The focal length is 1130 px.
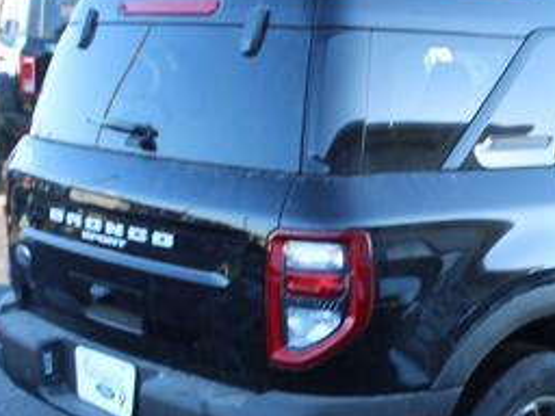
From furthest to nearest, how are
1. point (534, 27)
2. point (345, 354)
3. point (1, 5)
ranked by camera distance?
point (1, 5)
point (534, 27)
point (345, 354)

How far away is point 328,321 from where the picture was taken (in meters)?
2.94

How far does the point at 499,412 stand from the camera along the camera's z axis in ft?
10.6

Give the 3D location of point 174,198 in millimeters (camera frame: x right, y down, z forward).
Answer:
(-282, -25, 3236)

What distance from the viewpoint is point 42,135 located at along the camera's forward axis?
4.05 meters

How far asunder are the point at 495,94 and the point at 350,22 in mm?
538

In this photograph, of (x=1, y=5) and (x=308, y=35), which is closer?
(x=308, y=35)

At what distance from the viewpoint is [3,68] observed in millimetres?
11493

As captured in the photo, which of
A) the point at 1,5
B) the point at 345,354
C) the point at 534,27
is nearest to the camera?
the point at 345,354

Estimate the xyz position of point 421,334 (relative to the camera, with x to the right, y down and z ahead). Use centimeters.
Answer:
(39, 34, 302)

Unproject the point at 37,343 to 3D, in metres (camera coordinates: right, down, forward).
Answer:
(-0.75, 0.43, 3.69)

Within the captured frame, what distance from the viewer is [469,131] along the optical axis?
3246mm

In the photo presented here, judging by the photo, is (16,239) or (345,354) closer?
(345,354)

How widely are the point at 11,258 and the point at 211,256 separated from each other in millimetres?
1221

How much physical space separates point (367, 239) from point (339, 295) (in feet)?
0.53

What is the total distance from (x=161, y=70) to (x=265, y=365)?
103 cm

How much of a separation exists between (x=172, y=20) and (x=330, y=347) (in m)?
1.18

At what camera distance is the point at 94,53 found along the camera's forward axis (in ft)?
12.7

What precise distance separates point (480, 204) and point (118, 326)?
1141 mm

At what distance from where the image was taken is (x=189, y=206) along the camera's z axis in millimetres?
3173

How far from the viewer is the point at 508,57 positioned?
338cm

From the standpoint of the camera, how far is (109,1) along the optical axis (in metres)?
3.86

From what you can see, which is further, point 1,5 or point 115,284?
point 1,5
